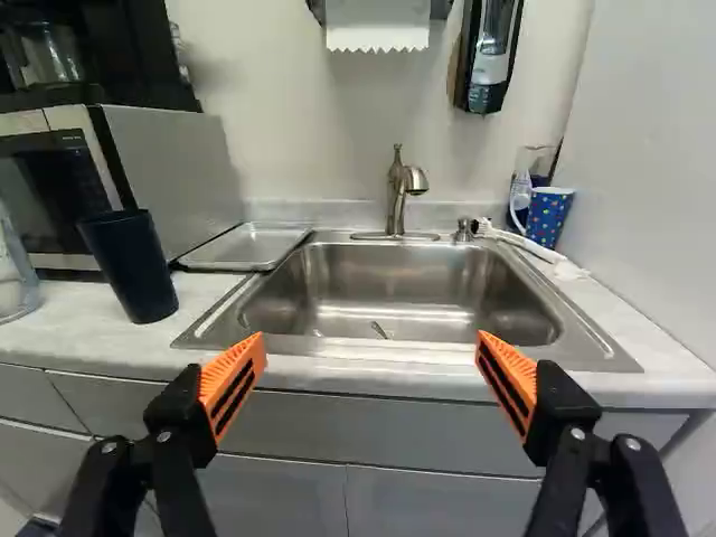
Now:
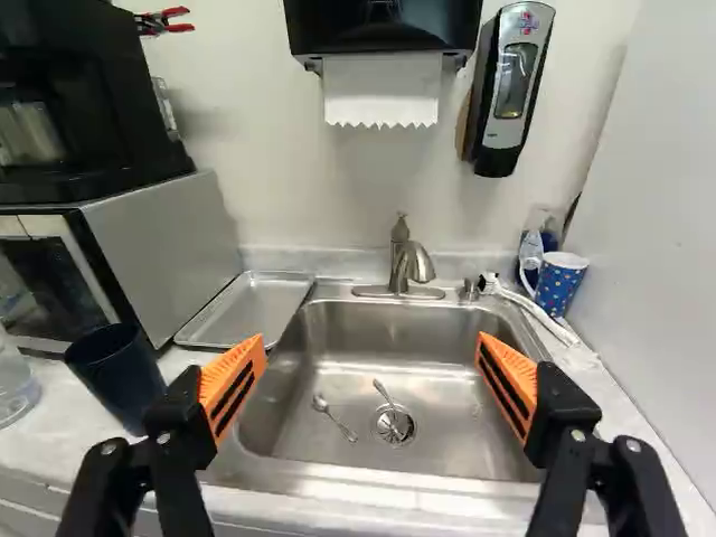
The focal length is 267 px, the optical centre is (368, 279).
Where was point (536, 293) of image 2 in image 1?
[527, 229]
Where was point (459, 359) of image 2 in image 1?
[455, 300]
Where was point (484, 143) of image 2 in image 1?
[474, 79]
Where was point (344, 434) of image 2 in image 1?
hidden
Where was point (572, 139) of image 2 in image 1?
[554, 83]
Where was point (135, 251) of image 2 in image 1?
[147, 162]
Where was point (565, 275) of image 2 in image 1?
[552, 202]
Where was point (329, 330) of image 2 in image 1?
[327, 276]
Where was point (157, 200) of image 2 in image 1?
[168, 123]
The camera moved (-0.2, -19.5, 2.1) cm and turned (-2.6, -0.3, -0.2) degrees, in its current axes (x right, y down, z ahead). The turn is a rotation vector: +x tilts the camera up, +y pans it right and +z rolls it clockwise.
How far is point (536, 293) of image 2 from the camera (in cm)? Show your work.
In image 1: (527, 229)
Lens distortion: small
Without the rotation = (527, 229) rotated by (2.6, 0.3, 0.2) degrees = (531, 217)
Disparity in y = 217 - 293 = -76 px
Pixels from centre = 217 - 279 = -62 px
Depth = (focal length · move down - pixels from centre · move ahead) / disparity = (267 · (-19.5) - (-62) · 2.1) / (-76) = (-5206.5 - (-130.2)) / (-76) = -5076.3 / (-76) = 66.8 cm
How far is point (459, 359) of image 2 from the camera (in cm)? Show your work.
In image 1: (455, 300)
Lens distortion: small
Without the rotation = (455, 300) rotated by (2.6, 0.3, 0.2) degrees = (456, 288)
Disparity in y = 288 - 359 = -71 px
Pixels from centre = 288 - 279 = 9 px
Depth = (focal length · move down - pixels from centre · move ahead) / disparity = (267 · (-19.5) - 9 · 2.1) / (-71) = (-5206.5 - 18.9) / (-71) = -5225.4 / (-71) = 73.6 cm
